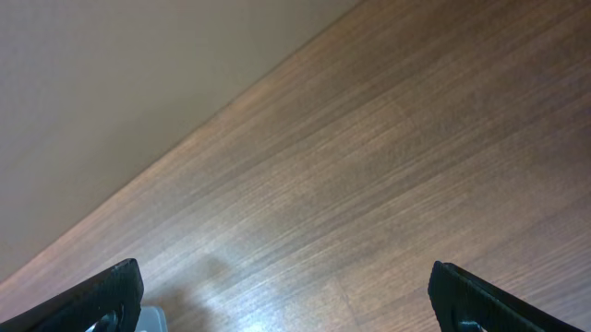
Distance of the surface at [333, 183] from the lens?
0.366 m from the camera.
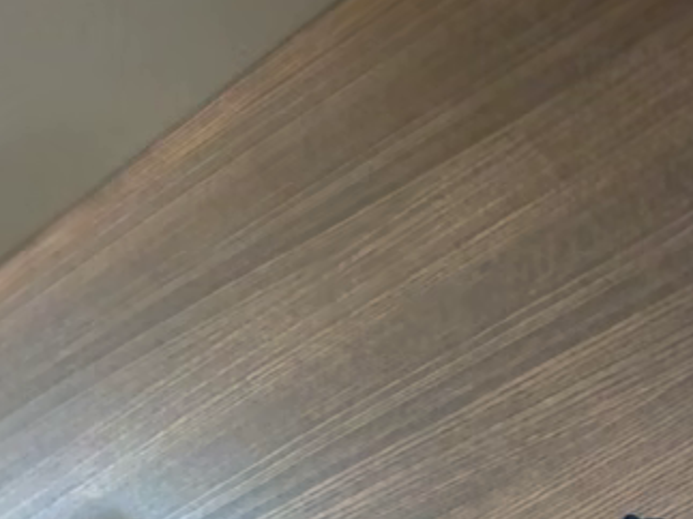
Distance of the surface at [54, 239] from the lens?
0.453 m from the camera.
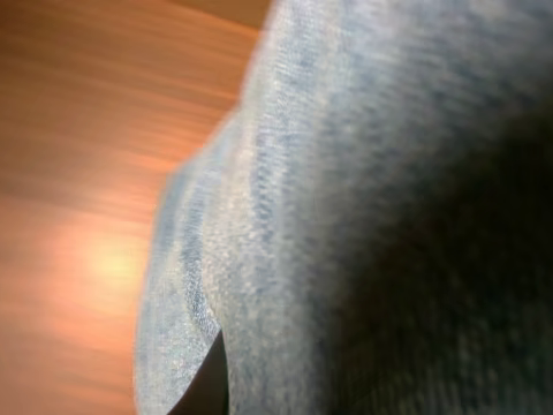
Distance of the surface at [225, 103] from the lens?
0.420 m from the camera.
